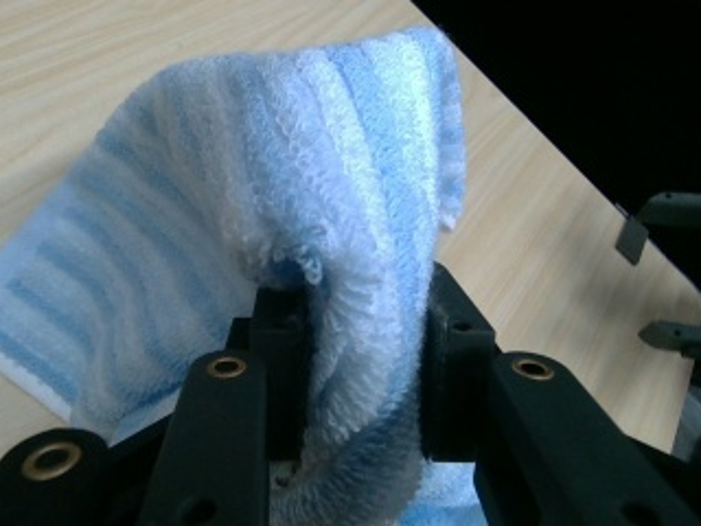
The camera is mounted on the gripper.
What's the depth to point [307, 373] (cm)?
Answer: 8.3 cm.
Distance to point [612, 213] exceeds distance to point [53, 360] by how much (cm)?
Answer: 21.9 cm.
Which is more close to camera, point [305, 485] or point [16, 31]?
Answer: Point [305, 485].
